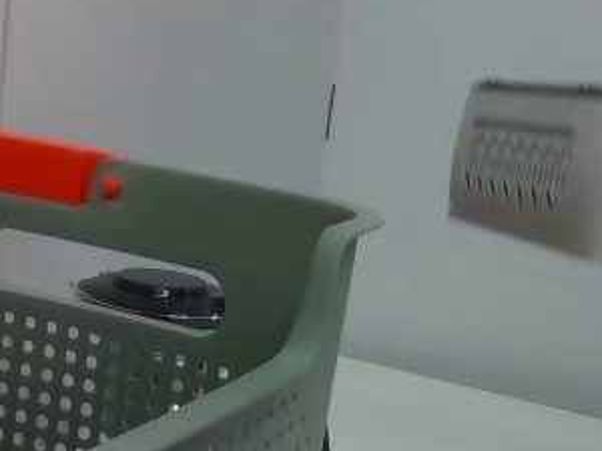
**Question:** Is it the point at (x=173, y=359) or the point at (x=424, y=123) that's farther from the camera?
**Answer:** The point at (x=424, y=123) sits farther back.

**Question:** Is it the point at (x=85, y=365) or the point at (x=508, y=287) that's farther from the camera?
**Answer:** The point at (x=508, y=287) sits farther back.

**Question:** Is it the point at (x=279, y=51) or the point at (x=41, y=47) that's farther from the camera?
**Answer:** The point at (x=279, y=51) sits farther back.

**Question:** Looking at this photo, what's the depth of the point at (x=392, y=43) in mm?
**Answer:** The camera is 966mm from the point at (x=392, y=43).

